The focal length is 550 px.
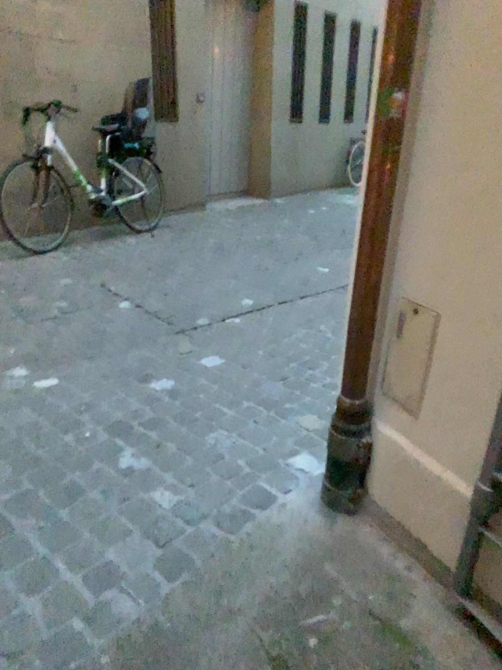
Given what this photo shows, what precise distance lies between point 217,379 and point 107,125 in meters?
3.22

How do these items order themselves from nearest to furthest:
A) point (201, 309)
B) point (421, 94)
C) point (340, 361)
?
point (421, 94), point (340, 361), point (201, 309)

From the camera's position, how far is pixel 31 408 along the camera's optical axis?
2137 millimetres

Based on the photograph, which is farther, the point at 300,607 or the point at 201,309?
the point at 201,309

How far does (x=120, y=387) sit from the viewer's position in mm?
2344

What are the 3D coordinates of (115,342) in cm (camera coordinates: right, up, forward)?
(-69, -8, 279)

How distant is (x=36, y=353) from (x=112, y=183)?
2.52m

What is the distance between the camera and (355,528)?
160 cm

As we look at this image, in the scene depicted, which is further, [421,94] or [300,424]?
[300,424]

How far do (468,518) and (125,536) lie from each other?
90cm

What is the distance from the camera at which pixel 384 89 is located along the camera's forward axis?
4.11 feet

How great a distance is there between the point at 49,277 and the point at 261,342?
1595mm

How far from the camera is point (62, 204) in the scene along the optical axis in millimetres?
4645

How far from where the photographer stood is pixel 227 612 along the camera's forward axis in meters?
1.32

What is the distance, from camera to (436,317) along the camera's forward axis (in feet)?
4.44

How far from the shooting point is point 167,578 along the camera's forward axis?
1.40 metres

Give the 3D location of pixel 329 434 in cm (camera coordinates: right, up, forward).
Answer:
(24, -32, 165)

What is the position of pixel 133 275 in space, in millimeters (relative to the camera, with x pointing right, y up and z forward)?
(-808, 366, 3787)

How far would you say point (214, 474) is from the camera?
180cm

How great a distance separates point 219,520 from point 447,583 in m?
0.63

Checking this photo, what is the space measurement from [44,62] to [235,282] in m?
2.39

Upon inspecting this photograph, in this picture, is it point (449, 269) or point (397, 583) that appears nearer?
point (449, 269)

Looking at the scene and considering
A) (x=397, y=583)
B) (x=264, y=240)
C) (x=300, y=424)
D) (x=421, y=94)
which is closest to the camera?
(x=421, y=94)
